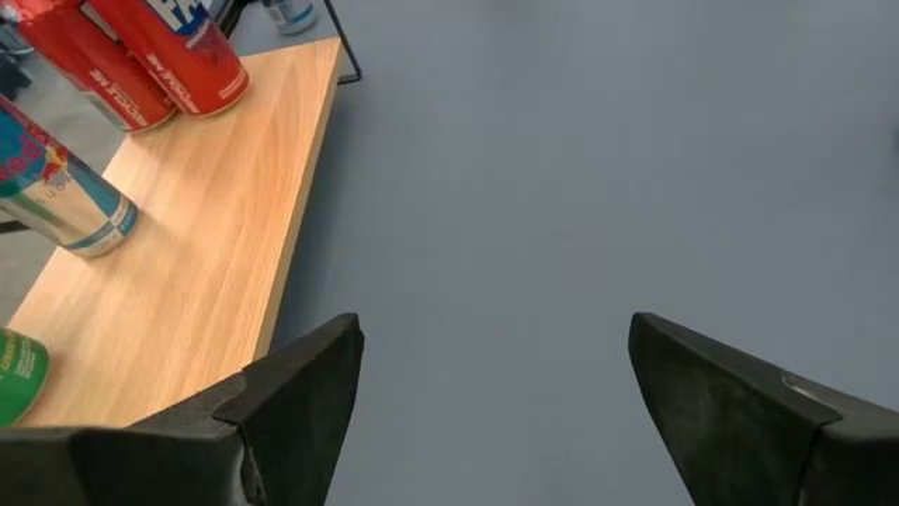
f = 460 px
Nudging the green can at [23, 352] sideways with fingers on its left side in the camera's view: toward the gripper or away from the gripper?
A: away from the gripper B: toward the gripper
Answer: B
Suppose the green can at [23, 352] is slid to the right in the camera's view while the gripper stays still. Relative to the gripper, is the green can at [23, 352] moving toward it or away from it?
A: away from it B: toward it
Answer: B
If the picture were flipped upside down, would the green can at [23, 352] be below the red can at [61, 27]?
A: yes B: no
Answer: B
Which side, left or right, should the arm veer to avoid clipping the red can at [61, 27]?
A: left B: right
Answer: B
